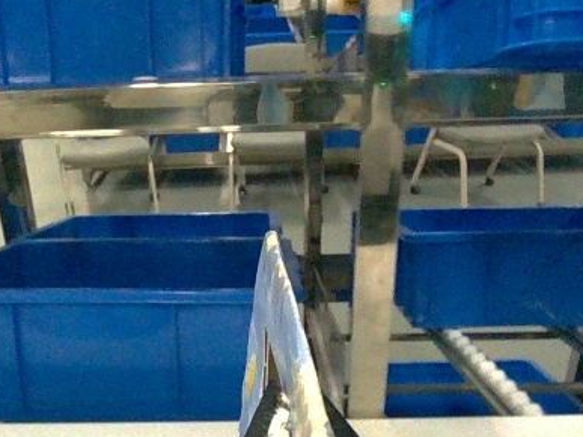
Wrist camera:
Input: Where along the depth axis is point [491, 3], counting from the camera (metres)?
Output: 0.580 metres
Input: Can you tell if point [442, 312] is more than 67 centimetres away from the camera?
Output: Yep
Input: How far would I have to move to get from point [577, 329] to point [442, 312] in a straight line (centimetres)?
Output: 24.0 centimetres
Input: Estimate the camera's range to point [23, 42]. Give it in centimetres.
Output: 78.1 centimetres
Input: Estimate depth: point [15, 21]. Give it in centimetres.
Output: 77.6 centimetres
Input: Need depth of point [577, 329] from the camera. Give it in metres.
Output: 1.096 metres
